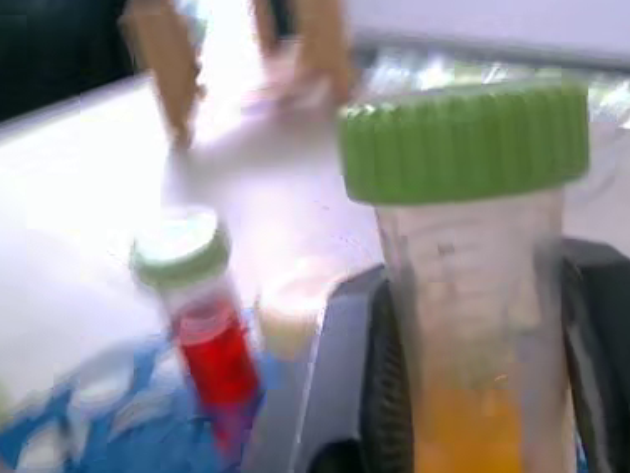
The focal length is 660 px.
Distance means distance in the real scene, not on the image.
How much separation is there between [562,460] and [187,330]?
192mm

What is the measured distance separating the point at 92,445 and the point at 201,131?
0.44 metres

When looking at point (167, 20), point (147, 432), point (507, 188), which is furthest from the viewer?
point (167, 20)

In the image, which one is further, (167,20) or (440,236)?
(167,20)

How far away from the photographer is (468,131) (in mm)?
75

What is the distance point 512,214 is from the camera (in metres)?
0.08

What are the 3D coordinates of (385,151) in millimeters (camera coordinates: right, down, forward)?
(8, -10, 79)

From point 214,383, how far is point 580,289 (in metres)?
0.22

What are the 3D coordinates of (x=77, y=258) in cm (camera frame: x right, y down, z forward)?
(-16.7, 1.6, 49.1)

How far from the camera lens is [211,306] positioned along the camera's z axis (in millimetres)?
265

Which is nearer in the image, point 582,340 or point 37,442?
point 582,340

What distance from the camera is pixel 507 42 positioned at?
0.74 meters

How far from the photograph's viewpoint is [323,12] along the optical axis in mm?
652

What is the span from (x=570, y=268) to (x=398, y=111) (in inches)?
1.24

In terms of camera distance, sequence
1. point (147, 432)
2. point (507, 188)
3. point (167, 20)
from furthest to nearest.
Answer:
point (167, 20), point (147, 432), point (507, 188)

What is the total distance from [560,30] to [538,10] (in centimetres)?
3.4

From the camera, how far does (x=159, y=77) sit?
2.207 ft

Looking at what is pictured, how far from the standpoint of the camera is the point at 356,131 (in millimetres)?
80

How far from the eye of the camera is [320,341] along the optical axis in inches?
3.15

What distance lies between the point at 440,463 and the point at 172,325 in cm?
18.2

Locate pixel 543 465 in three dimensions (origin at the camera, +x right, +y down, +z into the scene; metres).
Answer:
(0.033, 0.033, 0.091)

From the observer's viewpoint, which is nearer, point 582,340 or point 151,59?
point 582,340

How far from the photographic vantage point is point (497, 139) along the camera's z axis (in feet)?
0.24
